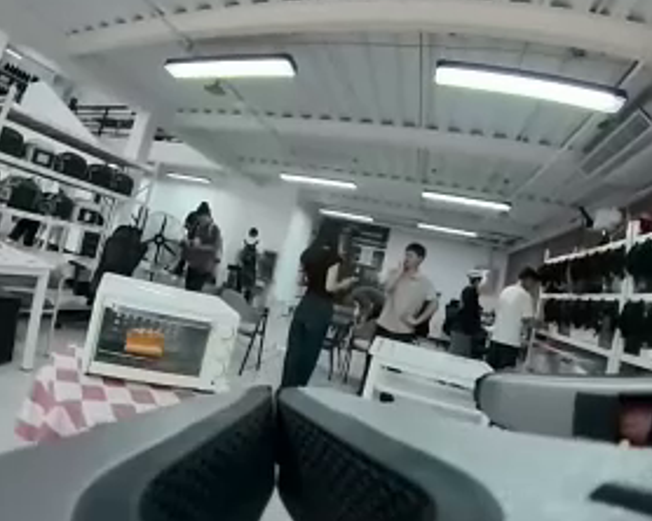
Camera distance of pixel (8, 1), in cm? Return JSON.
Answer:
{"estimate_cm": 187.3}
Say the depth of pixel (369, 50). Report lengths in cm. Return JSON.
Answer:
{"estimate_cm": 252.7}
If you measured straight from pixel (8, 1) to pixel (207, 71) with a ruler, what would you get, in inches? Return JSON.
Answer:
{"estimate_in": 83.2}
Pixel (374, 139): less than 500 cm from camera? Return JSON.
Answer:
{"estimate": true}
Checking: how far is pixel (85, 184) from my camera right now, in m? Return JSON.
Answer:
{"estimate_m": 2.973}
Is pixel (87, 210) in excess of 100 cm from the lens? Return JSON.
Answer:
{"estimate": true}
